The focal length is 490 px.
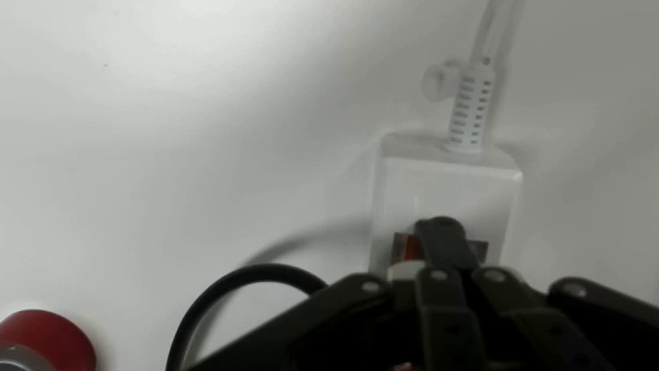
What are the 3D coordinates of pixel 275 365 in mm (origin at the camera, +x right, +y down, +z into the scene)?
(-10, 34, 92)

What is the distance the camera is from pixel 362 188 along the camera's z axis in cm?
20.7

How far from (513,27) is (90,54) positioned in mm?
163

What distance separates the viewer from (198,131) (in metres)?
0.206

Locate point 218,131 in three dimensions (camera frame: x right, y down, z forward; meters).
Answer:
(-0.045, -0.022, 0.205)

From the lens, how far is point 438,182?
171 millimetres

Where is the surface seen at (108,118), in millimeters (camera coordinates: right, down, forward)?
(-90, -27, 207)

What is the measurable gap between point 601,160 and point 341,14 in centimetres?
11.8

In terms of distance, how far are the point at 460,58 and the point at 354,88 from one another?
0.137 ft

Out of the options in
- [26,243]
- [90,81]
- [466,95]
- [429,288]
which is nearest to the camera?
[429,288]

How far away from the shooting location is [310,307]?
112mm

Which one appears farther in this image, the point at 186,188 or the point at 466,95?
the point at 186,188

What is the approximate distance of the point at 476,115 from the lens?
17.7 cm

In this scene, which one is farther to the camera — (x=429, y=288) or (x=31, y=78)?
(x=31, y=78)

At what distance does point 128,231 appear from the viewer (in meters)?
0.223

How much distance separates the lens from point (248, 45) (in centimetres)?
19.3

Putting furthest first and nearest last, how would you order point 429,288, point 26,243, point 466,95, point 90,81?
point 26,243
point 90,81
point 466,95
point 429,288

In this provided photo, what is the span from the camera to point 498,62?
0.187 metres

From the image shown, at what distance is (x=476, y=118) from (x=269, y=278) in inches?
4.26

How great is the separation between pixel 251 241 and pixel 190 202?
3.1 cm

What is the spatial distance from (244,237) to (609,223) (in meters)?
0.157

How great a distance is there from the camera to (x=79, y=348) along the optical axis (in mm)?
238

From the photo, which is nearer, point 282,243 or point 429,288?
point 429,288
